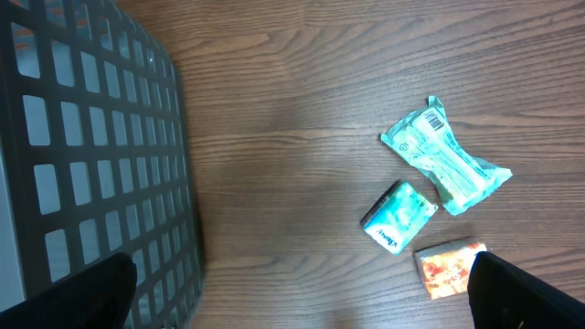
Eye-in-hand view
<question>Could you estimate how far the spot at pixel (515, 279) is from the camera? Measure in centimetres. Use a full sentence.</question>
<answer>The estimated depth of the spot at pixel (515, 279) from the camera is 7.3cm.</answer>
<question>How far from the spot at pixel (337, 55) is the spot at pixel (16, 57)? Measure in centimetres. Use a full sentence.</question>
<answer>The real-world distance between the spot at pixel (16, 57) and the spot at pixel (337, 55) is approximately 30.0cm.</answer>
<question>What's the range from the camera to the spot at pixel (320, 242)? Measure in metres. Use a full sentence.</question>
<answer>The camera sees the spot at pixel (320, 242) at a depth of 0.381m.</answer>
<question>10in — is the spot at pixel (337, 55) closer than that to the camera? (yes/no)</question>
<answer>No.</answer>
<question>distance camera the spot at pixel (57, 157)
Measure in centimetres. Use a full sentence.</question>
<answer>The distance from the camera to the spot at pixel (57, 157) is 15.7cm.</answer>
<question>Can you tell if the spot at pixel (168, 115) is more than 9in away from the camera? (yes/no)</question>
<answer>Yes.</answer>
